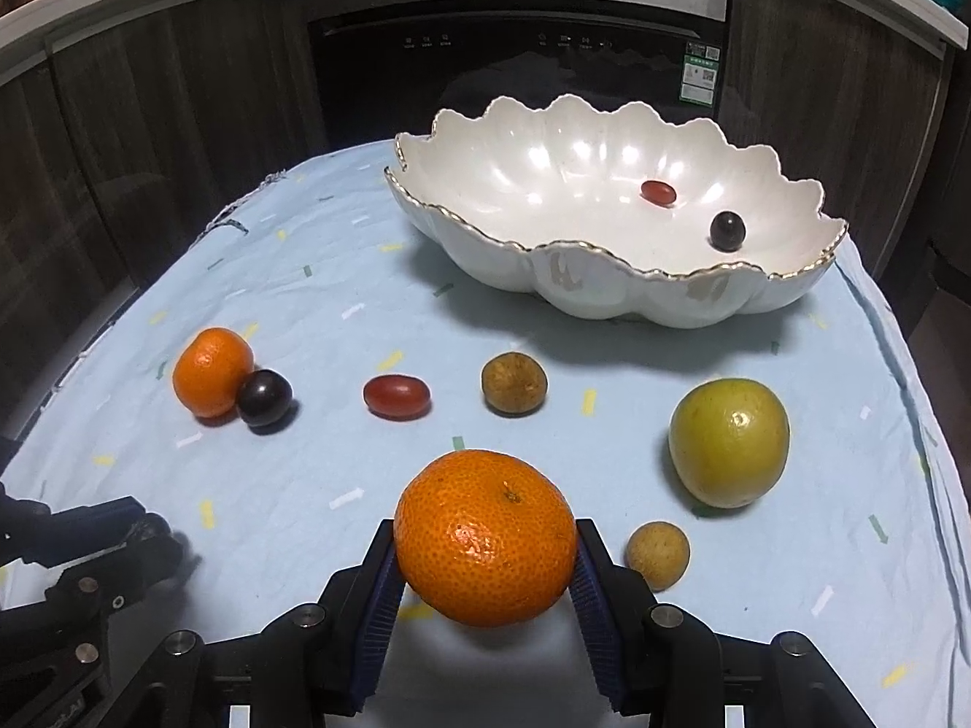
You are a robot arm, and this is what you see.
1. Suppose the robot picks up the yellow-green fruit located at (x=728, y=428), then the large orange mandarin located at (x=485, y=537). Which way does its hand move between the picks, right or left?
left
2. If a vertical line swept across the image from left to right, which would it hit last: the large orange mandarin located at (x=485, y=537) or the yellow-green fruit located at (x=728, y=428)?
the yellow-green fruit
